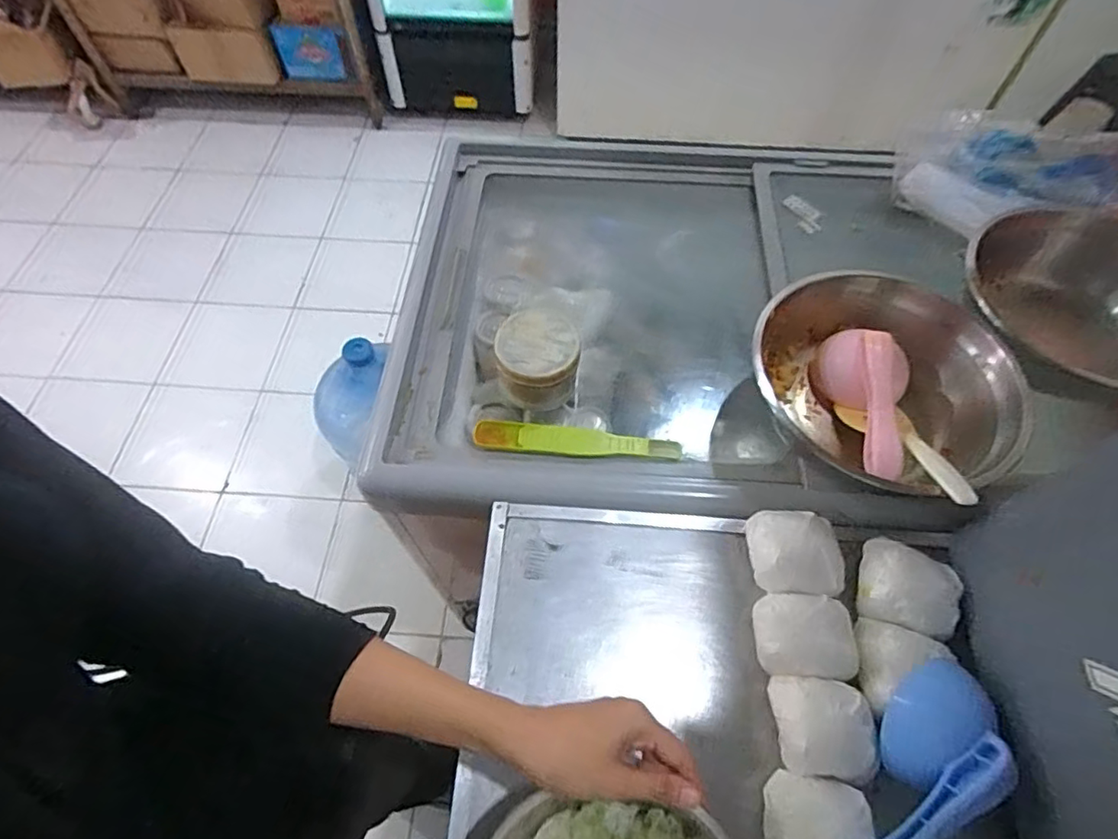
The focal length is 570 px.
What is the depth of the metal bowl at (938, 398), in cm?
58.3
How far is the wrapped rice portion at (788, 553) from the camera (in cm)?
51.9
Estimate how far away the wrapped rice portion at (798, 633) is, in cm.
48.8
